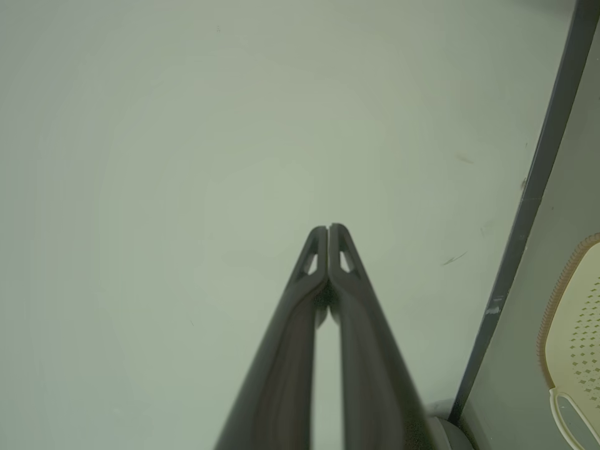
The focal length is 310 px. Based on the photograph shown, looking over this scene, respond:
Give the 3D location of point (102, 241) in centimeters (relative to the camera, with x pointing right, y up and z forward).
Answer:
(-32.2, -2.7, 51.1)

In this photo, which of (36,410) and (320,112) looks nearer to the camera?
(320,112)

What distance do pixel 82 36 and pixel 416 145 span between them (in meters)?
0.498

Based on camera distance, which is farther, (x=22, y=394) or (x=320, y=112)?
(x=22, y=394)

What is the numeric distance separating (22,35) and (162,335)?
0.535 m

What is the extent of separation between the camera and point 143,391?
0.699m

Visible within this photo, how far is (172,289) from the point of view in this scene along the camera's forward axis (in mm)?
579

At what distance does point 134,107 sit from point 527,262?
2.443ft

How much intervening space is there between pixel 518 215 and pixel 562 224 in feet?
0.347

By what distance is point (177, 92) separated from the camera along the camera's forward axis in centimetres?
43.0

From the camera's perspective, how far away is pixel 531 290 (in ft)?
1.929

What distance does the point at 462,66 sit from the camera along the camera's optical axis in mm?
459

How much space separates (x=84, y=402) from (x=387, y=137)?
33.41 inches

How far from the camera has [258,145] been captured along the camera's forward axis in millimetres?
472

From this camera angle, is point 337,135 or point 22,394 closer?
point 337,135

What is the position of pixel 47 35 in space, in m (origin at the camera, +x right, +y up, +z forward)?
(-0.314, 0.236, 0.375)

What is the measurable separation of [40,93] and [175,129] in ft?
0.559

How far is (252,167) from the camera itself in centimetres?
48.6

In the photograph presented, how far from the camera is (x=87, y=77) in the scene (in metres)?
0.402

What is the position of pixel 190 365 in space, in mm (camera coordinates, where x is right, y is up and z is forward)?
(-240, -308, 685)

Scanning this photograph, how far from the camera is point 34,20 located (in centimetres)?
37.1
